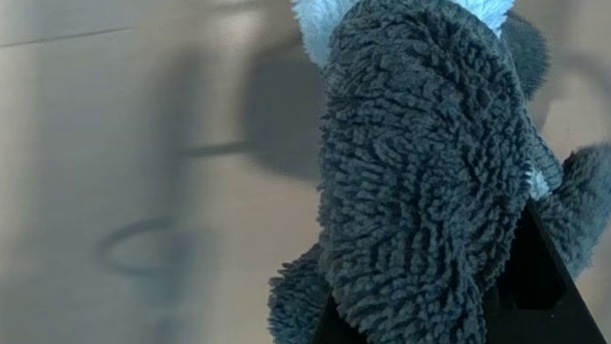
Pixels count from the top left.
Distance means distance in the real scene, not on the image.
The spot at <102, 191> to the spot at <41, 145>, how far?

Roughly 3.9 centimeters.

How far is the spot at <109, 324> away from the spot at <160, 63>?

My estimate is 18.1 centimeters.

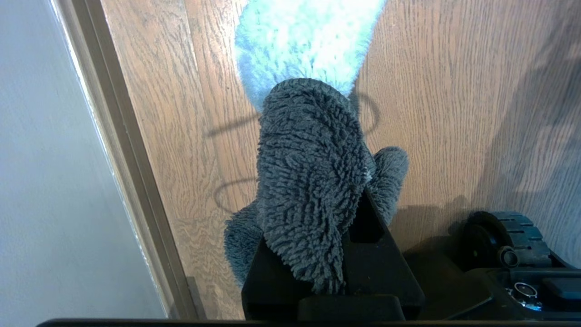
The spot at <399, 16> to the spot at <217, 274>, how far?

Roughly 59.4 centimeters.

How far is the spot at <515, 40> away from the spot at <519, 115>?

My estimate is 12.0 centimeters.

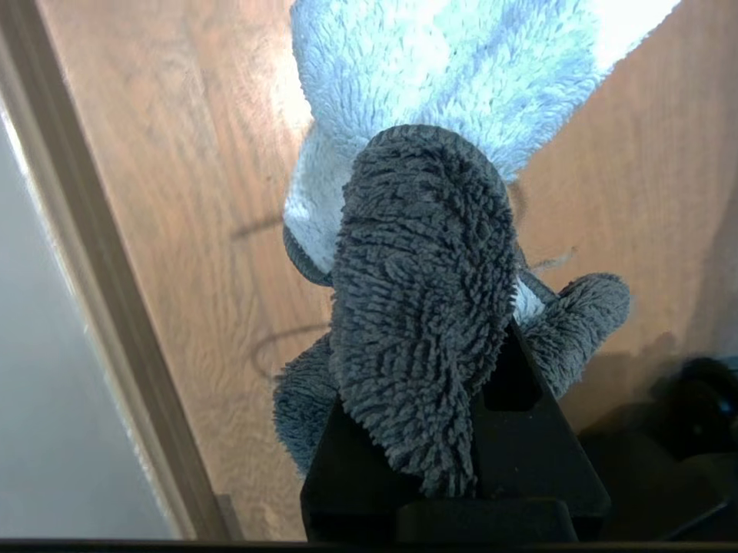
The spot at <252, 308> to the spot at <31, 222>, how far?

Roughly 21.5 centimeters.

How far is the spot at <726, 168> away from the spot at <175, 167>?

My estimate is 53.9 centimeters.

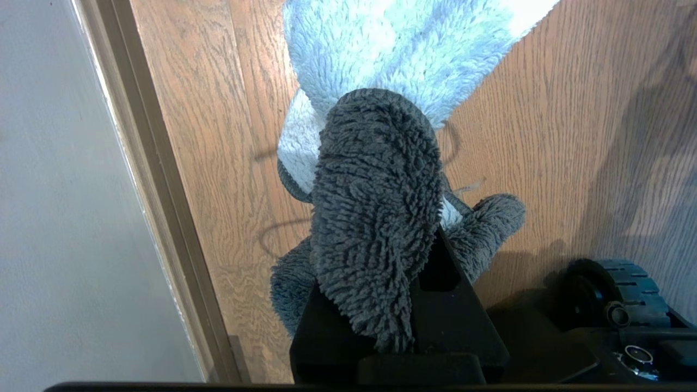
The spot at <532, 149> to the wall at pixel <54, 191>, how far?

Roughly 56.8 centimeters.

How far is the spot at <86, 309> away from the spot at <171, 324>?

My estimate is 15.3 centimeters.

